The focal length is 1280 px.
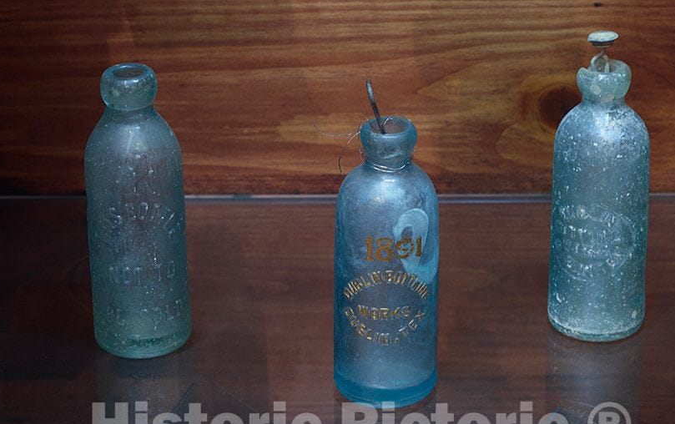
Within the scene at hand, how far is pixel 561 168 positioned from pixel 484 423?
0.86 feet

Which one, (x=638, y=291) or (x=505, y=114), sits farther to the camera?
(x=505, y=114)

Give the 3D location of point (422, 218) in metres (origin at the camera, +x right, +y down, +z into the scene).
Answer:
(0.07, 0.01, 1.08)

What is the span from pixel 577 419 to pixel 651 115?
0.48 meters

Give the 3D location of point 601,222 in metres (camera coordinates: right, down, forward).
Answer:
(0.24, 0.01, 1.17)

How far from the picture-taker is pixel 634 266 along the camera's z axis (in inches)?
46.5

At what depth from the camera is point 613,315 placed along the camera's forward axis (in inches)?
46.8

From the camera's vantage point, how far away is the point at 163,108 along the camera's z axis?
1.42 meters

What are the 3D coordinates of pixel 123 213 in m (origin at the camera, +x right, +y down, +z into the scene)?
(-0.19, 0.00, 1.15)

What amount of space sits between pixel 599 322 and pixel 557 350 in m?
0.05

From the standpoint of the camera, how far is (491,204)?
1.44 m

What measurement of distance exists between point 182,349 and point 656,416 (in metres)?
0.43

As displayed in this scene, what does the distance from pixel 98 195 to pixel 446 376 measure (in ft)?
1.15

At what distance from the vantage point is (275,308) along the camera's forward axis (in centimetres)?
125

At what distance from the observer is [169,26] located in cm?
139

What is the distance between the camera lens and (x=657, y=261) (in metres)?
1.32

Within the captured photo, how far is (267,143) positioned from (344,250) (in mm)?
371

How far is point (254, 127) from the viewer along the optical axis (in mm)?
1430

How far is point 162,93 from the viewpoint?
1.42 m

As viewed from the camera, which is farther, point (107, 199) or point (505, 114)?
point (505, 114)

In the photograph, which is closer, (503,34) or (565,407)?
(565,407)
